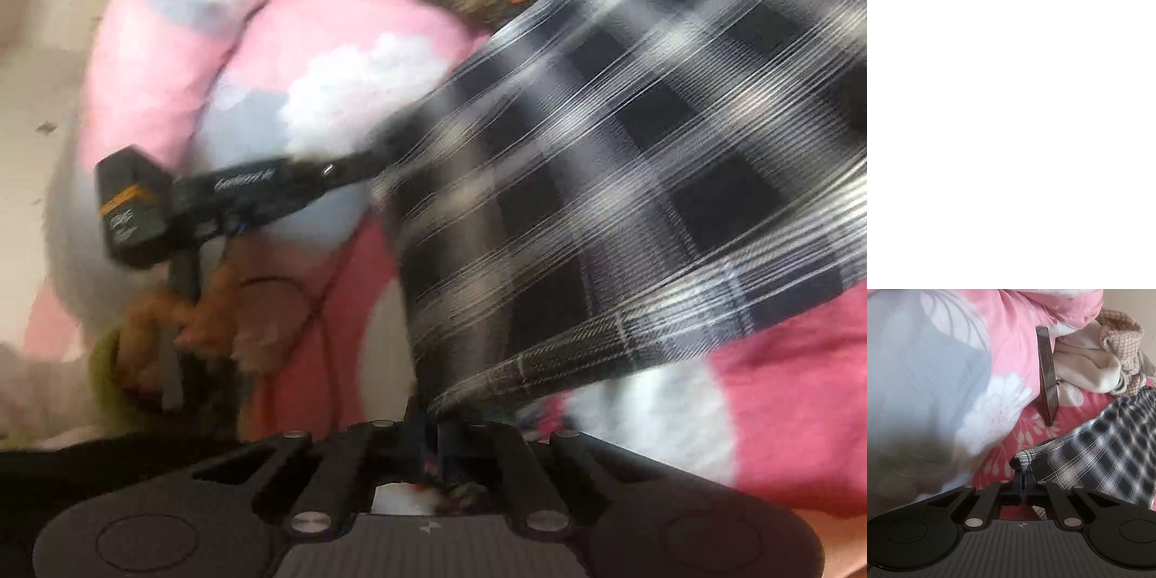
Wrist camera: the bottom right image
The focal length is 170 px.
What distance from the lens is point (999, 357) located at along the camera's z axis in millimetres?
117

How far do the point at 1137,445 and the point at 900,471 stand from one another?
1.430 ft

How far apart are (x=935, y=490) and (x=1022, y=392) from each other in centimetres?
14.0

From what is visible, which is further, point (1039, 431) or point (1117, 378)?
point (1117, 378)

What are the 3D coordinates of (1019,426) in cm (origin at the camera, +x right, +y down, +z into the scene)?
(1.2, -1.0, 24.9)

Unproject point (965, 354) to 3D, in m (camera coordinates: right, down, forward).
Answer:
(-0.028, -0.046, 0.086)

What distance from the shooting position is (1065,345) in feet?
1.149

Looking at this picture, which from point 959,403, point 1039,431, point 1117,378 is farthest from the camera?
point 1117,378

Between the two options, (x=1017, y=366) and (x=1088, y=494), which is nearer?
(x=1088, y=494)

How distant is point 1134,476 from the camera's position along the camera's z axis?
0.855ft

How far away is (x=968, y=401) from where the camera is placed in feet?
0.353

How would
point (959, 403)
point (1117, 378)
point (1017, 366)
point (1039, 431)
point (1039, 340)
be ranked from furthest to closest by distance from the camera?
point (1117, 378)
point (1039, 431)
point (1039, 340)
point (1017, 366)
point (959, 403)

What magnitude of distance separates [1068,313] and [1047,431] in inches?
7.97

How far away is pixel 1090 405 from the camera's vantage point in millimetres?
336

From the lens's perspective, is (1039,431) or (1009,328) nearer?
(1009,328)

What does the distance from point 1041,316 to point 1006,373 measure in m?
0.171

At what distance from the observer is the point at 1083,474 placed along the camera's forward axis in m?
0.225

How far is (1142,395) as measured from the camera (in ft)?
1.580

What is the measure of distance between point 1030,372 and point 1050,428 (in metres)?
0.125

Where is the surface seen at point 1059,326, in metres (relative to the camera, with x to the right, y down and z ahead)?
(0.082, -0.193, 0.242)

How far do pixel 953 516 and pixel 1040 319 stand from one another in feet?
0.938

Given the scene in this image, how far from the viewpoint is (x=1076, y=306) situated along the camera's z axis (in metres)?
0.180

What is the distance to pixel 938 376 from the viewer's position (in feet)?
0.258
